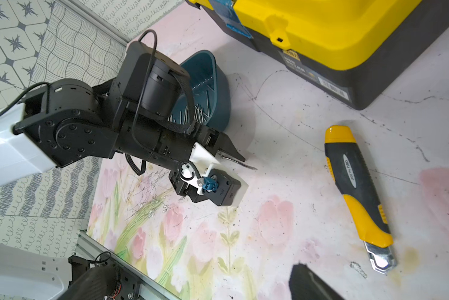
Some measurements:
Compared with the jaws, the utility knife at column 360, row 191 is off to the right.
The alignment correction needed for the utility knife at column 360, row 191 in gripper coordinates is 0.183 metres right and 0.042 metres down.
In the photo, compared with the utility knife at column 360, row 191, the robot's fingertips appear lower.
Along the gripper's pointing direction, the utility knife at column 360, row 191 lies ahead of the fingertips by 0.128 metres.
